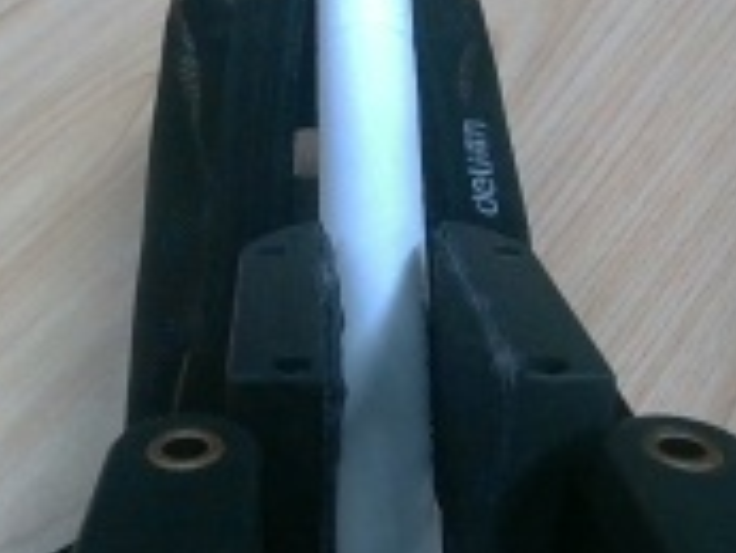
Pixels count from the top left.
Q: i need the depth for the surface at (397, 151)
Options: 4 cm | 12 cm | 5 cm | 8 cm
A: 12 cm
Q: Estimate, in the real 3D scene, the distance from the surface at (40, 78) to the surface at (261, 189).
Options: 27 cm | 59 cm | 12 cm | 128 cm
A: 12 cm
Q: What distance separates the surface at (708, 176) from the surface at (223, 423)?
Options: 35 cm | 19 cm
A: 19 cm
